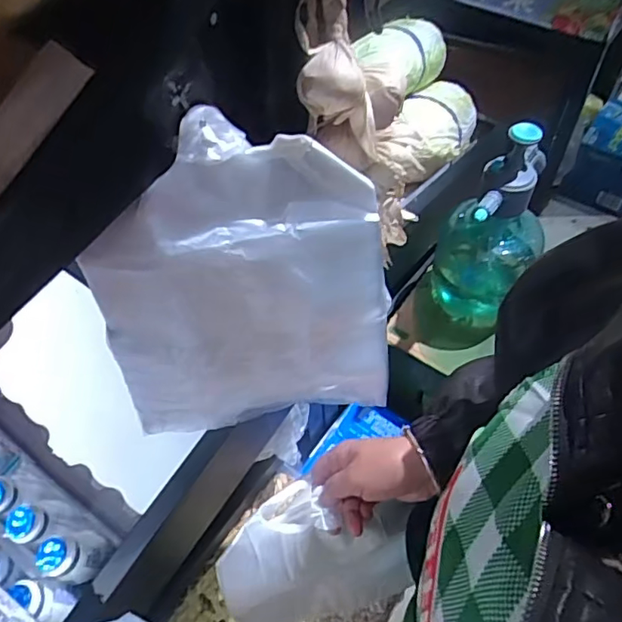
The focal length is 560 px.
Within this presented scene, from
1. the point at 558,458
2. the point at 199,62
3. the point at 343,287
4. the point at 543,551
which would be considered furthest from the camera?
the point at 343,287

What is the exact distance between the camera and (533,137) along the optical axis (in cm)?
71.8

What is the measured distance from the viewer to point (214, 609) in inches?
30.96

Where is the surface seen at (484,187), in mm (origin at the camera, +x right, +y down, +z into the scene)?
(239, -169, 763)

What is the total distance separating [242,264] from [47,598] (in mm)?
432

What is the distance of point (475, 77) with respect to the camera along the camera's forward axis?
1.56 metres

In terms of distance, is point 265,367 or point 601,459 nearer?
point 601,459

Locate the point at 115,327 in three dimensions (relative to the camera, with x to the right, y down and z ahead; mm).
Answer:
(-163, 14, 464)

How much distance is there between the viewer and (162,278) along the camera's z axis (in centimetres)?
42.5

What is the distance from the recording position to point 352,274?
46.2 cm

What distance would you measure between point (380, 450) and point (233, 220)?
0.23 meters

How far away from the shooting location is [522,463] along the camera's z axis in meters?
0.30

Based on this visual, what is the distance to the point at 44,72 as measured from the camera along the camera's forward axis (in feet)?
0.95

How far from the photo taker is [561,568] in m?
0.22

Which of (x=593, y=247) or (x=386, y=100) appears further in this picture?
(x=386, y=100)

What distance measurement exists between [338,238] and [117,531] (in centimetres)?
47.2

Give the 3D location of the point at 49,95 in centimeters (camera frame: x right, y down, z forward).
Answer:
(-13.7, -11.3, 29.0)

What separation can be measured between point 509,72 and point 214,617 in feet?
5.06

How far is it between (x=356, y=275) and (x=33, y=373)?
1.702 feet

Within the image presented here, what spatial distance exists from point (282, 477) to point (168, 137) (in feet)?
2.04

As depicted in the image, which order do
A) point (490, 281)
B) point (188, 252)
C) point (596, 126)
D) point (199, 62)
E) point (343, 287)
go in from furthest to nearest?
point (596, 126) → point (490, 281) → point (343, 287) → point (188, 252) → point (199, 62)

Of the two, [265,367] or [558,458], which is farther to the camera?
[265,367]

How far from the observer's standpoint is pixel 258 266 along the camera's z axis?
0.44 meters
